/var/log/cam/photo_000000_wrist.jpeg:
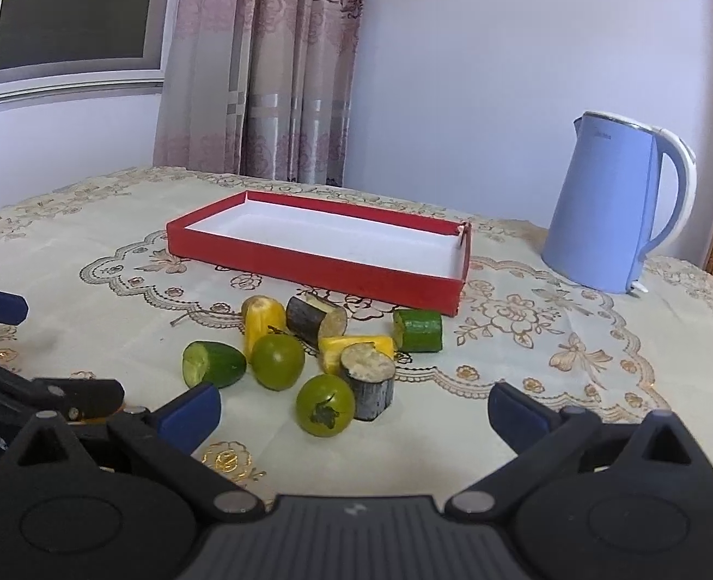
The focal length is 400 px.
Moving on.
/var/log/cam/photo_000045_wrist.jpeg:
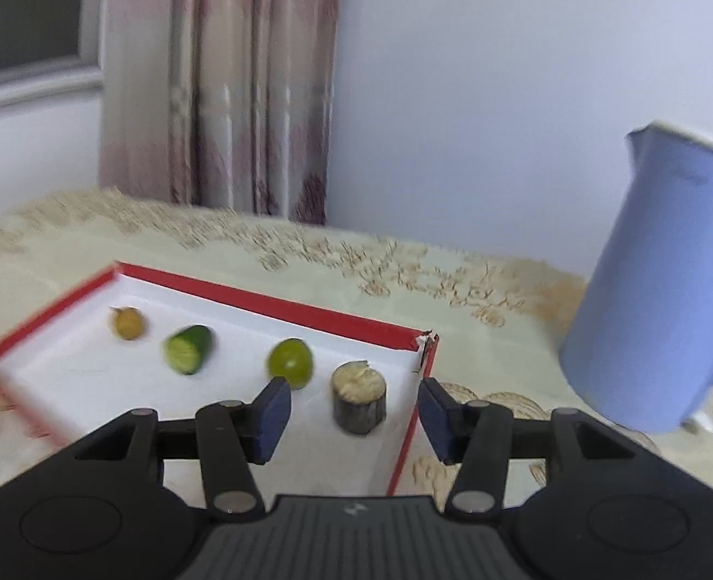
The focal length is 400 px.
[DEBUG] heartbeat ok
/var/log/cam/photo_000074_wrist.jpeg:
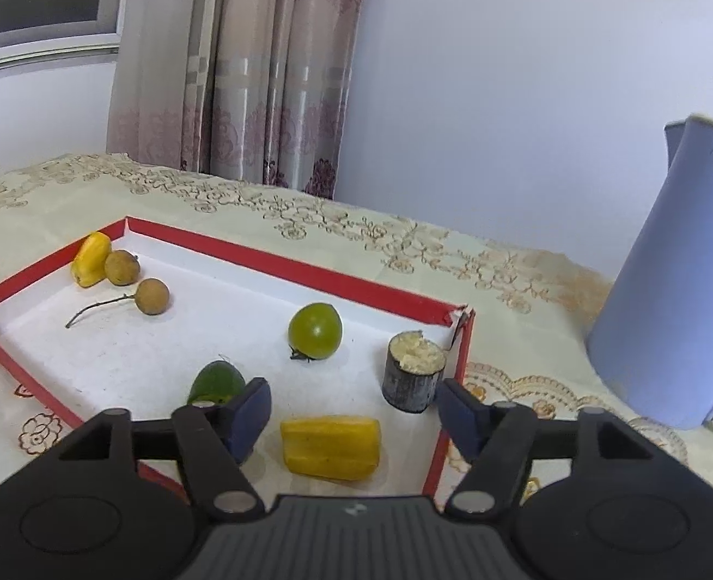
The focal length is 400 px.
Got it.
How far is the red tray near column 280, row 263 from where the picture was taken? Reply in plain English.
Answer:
The camera is 0.308 m from the red tray near column 280, row 263.
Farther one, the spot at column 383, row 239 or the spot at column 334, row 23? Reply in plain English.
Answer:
I'd go with the spot at column 334, row 23.
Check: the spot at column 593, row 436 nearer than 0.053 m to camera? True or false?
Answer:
false
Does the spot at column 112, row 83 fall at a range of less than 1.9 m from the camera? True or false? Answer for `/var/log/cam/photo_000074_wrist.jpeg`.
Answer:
true
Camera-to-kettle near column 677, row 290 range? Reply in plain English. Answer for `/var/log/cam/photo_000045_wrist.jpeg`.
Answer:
That's 0.222 m.
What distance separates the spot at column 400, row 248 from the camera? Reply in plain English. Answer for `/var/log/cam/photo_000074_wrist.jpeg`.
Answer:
Approximately 0.433 m.
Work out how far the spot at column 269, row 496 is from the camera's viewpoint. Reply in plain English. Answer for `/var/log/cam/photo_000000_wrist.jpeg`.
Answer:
Roughly 0.176 m from the viewpoint.
